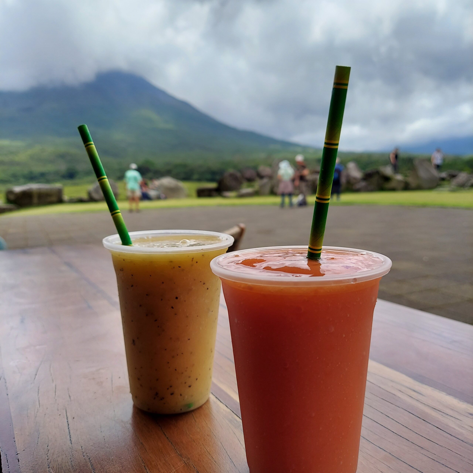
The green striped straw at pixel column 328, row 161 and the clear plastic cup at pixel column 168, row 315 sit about 160mm from each other.
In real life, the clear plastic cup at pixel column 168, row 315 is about 126mm long.
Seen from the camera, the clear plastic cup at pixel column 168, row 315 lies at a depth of 425mm.
